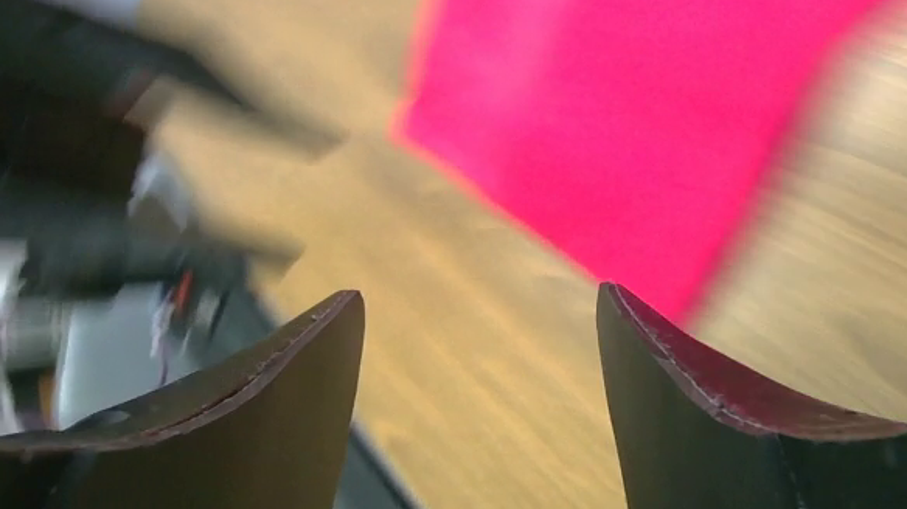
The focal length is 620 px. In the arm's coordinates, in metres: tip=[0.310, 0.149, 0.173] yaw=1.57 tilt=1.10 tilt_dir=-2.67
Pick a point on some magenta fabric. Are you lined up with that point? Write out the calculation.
Magenta fabric: pixel (643, 6)
Where the gripper would land, going straight down: (715, 274)
Offset right in the image: about -0.025 m
Offset up in the image: about 0.117 m
Image right, in the arm's axes = (cos(yaw), sin(yaw)) = (cos(1.57), sin(1.57)) = (0.001, 1.000)
Image up, in the arm's axes = (-sin(yaw), cos(yaw)) = (-1.000, 0.001)
Move = offset right * image right + offset up * image up = -0.025 * (0.001, 1.000) + 0.117 * (-1.000, 0.001) = (-0.117, -0.025) m
New position = tip + move = (0.310, 0.149) + (-0.117, -0.025) = (0.193, 0.124) m
Distance to move = sqrt((-0.117)^2 + (-0.025)^2) = 0.120 m
Lined up (within 0.02 m)? 0.120 >= 0.02, so no
